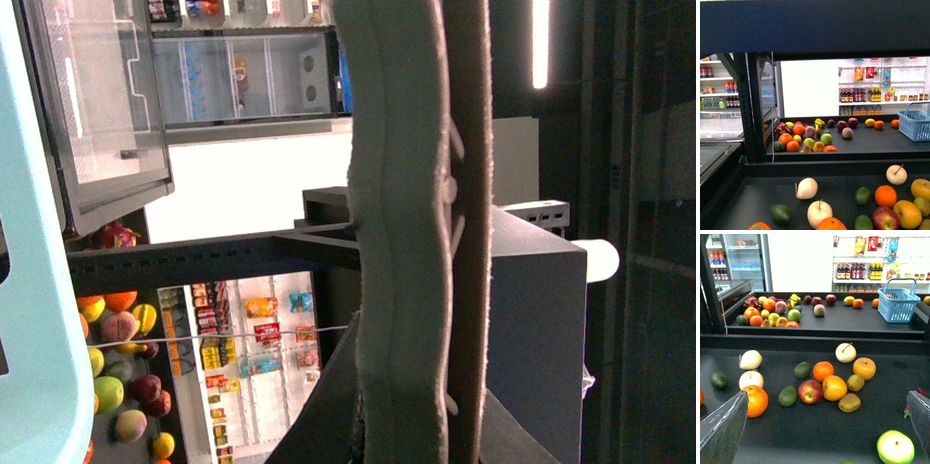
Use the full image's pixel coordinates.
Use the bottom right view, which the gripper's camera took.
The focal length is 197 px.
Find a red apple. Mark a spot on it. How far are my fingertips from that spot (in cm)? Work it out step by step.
Where the fingertips would meet: pixel (825, 398), depth: about 10.0 cm
Red apple: pixel (810, 391), depth: about 63.0 cm
Forward = object depth - fingertip depth = 63.0 - 10.0 = 53.0 cm
Right of the fingertips: about -0.7 cm
Down from the fingertips: about 9.7 cm
Distance = sqrt(forward^2 + right^2 + down^2) = sqrt(53.0^2 + (-0.7)^2 + 9.7^2) = 53.9 cm
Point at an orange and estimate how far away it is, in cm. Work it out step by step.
Position in the image: (824, 371)
Edge pixels: (814, 376), (831, 364)
Size in pixels = sqrt((831 - 814)^2 + (376 - 364)^2) = 21 px
Real size: about 8.3 cm
Distance from the camera = focal length * real size / size in pixels = 197 * 8.3 / 21 = 77.9 cm
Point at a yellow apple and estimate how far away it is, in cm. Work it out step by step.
Position in the image: (864, 368)
Edge pixels: (854, 361), (874, 374)
Size in pixels = sqrt((874 - 854)^2 + (374 - 361)^2) = 24 px
Real size: about 9.0 cm
Distance from the camera = focal length * real size / size in pixels = 197 * 9.0 / 24 = 73.9 cm
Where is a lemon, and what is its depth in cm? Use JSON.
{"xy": [849, 300], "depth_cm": 156.3}
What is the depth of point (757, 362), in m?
0.812
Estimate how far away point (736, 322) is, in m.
1.273
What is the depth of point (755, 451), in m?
0.518
